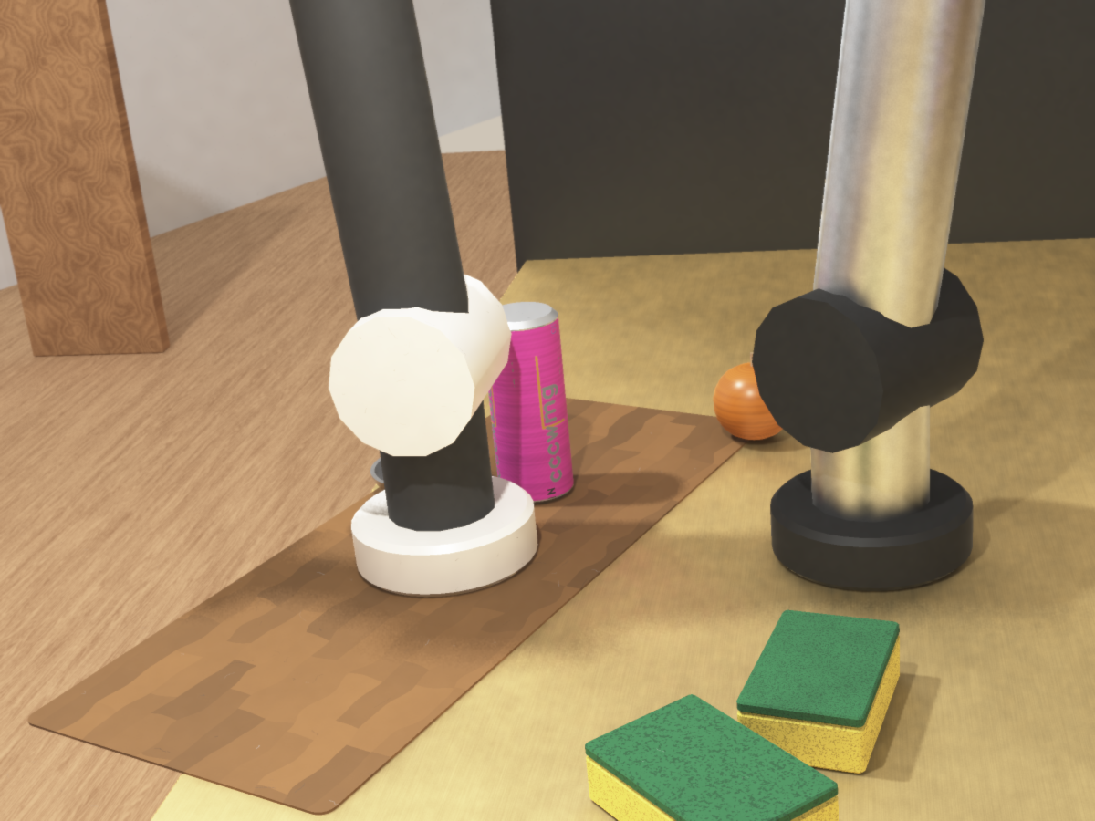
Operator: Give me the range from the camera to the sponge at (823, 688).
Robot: About 30.3 inches.
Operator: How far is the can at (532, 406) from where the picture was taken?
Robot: That's 41.4 inches.
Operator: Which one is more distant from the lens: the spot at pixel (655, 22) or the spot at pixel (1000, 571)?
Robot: Looks like the spot at pixel (655, 22).
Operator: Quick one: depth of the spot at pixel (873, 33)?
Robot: Roughly 32.1 inches.
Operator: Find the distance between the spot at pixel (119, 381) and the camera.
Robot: The spot at pixel (119, 381) sits about 136.2 inches away.
